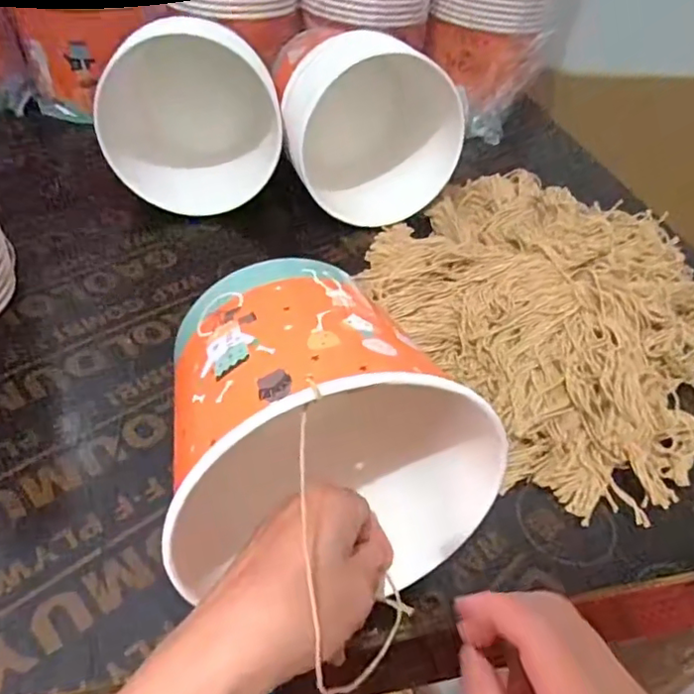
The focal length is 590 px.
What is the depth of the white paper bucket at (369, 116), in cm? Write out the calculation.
Edges: (369, 30), (369, 227)
True size: about 20.8 cm
Size in pixels = 227 - 30 = 197 px
Depth = focal length * true size / size in pixels = 590 * 20.8 / 197 = 62.3 cm
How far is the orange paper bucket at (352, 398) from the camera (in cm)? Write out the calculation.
Edges: (210, 287), (208, 592)
True size: about 16.3 cm
Size in pixels = sqrt((210 - 208)^2 + (592 - 287)^2) = 305 px
Depth = focal length * true size / size in pixels = 590 * 16.3 / 305 = 31.5 cm
